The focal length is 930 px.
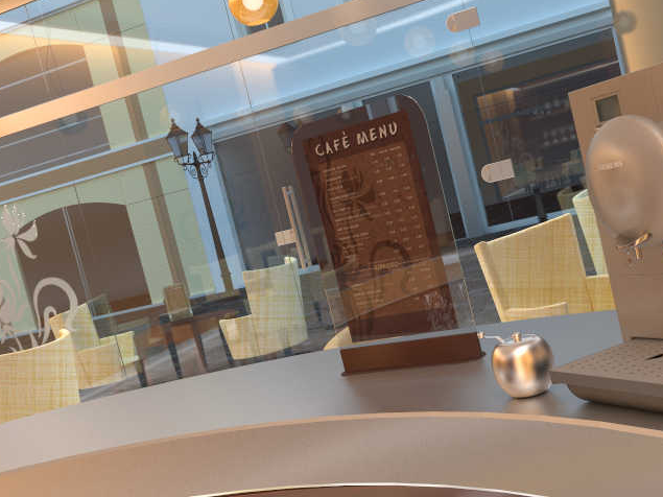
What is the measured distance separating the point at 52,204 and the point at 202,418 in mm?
6268

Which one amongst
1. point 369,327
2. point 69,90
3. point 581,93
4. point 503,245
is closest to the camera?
point 581,93

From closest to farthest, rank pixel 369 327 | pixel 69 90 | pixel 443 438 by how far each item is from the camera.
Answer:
1. pixel 443 438
2. pixel 369 327
3. pixel 69 90

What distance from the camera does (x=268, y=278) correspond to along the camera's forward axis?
22.3 feet

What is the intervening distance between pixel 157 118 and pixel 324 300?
1.85 metres

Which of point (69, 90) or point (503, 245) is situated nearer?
point (503, 245)

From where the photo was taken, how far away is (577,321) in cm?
149

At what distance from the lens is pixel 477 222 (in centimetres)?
618

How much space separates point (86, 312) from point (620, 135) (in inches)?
271

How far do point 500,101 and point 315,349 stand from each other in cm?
219

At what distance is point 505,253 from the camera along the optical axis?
4.75 metres

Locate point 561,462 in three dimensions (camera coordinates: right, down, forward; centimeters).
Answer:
(25, 23, 100)

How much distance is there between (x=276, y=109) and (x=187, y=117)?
0.72 meters

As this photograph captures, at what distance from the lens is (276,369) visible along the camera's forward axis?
1753 mm

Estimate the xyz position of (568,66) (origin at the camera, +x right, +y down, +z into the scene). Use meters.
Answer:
(1.49, -1.14, 5.83)

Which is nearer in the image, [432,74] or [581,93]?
[581,93]

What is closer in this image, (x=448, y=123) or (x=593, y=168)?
(x=593, y=168)

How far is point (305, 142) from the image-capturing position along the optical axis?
4.95ft

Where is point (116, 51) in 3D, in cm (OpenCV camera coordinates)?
(-160, -146, 698)

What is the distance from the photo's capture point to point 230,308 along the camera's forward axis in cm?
694

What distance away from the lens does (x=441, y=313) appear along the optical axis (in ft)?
4.67

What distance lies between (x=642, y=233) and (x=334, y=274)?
0.67 meters

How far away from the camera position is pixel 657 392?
2.88 ft
